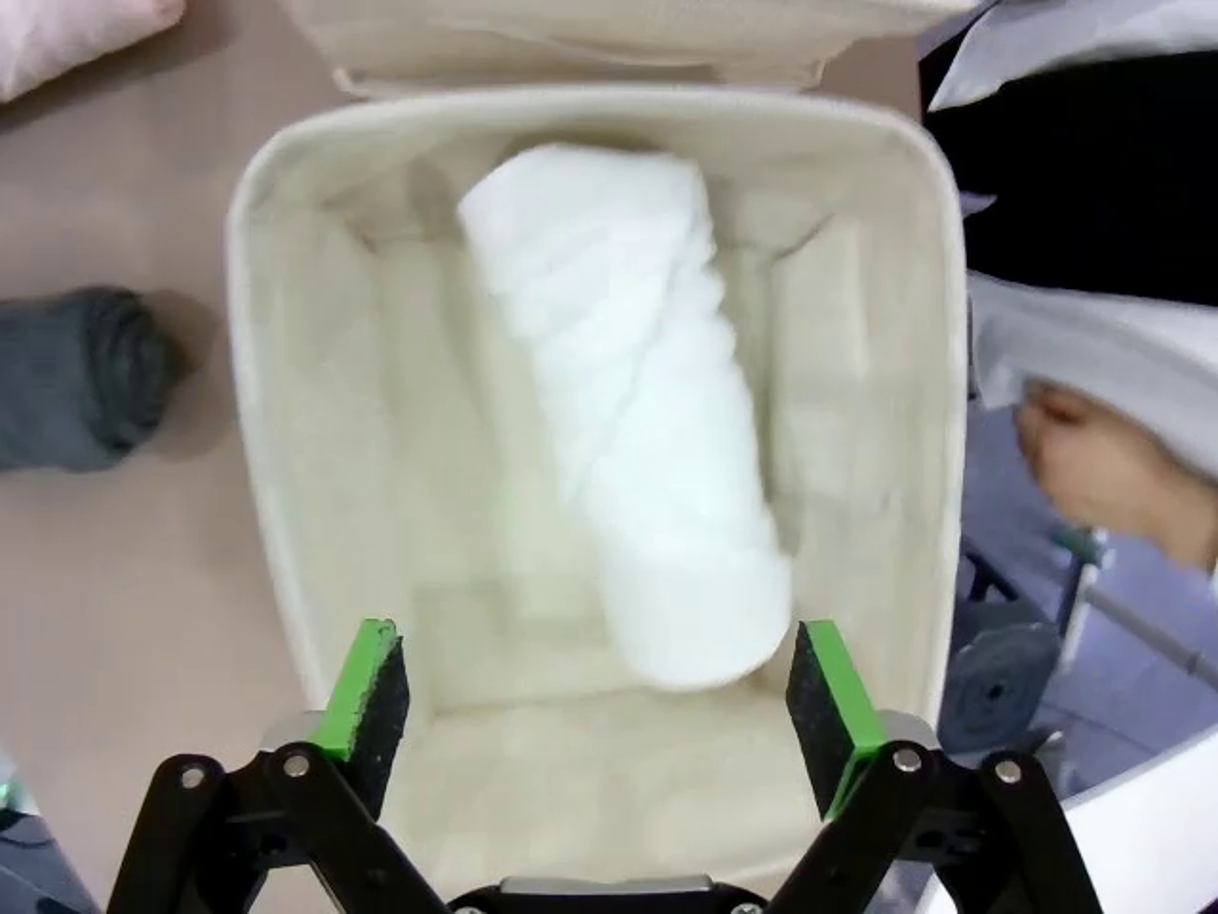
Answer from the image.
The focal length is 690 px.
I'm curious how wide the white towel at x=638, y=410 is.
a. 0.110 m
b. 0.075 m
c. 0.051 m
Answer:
b
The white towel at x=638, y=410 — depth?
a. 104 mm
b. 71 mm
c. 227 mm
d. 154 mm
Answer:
c
